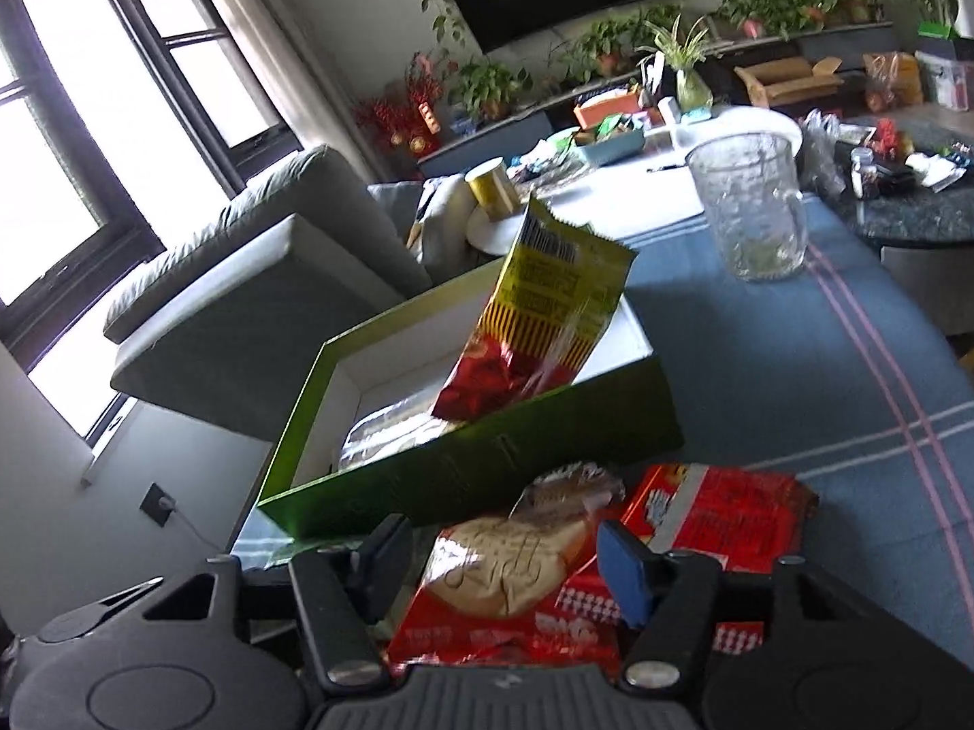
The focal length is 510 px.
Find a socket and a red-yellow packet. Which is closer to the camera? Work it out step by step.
Socket: pixel (149, 507), depth ≈ 100.0 cm
Red-yellow packet: pixel (553, 302), depth ≈ 25.2 cm
Depths: 25.2 < 100.0
Answer: red-yellow packet
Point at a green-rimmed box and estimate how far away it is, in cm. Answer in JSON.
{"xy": [618, 416], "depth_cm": 26.2}
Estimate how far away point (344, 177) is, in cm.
65.5
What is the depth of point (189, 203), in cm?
147.8
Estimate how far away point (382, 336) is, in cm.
45.6
